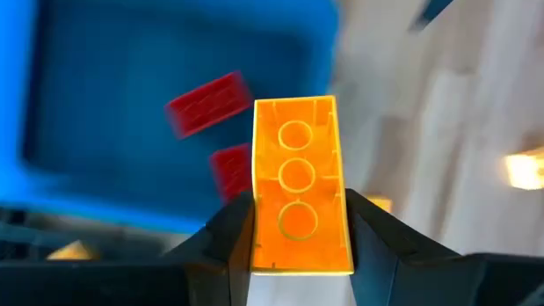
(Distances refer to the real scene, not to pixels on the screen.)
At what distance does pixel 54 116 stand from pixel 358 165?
0.292 m

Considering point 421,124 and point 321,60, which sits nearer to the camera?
point 321,60

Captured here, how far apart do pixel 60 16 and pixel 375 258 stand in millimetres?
324

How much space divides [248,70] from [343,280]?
0.228m

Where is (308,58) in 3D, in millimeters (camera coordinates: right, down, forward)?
(34, -88, 267)

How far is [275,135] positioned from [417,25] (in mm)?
239

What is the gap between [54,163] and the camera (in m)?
0.266

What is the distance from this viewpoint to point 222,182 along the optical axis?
0.826 ft

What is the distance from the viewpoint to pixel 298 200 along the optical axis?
9.6 centimetres

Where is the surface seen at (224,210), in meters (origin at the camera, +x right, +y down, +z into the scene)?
(-0.014, 0.017, 0.086)

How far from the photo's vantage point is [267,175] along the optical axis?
0.336 ft

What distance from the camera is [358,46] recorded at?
0.881 feet

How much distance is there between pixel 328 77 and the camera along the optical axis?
8.24 inches

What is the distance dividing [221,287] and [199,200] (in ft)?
0.715

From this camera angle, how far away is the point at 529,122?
277mm

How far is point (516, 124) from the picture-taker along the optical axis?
0.277 metres

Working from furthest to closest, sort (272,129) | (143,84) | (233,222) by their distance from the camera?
1. (143,84)
2. (272,129)
3. (233,222)

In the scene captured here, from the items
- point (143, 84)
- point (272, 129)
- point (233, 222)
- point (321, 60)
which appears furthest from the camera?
point (143, 84)

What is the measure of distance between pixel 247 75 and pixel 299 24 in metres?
0.064

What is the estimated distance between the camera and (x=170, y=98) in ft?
0.873

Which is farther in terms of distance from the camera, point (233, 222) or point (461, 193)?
point (461, 193)

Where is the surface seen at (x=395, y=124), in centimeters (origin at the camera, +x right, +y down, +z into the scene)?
(11.9, -2.8, 27.5)
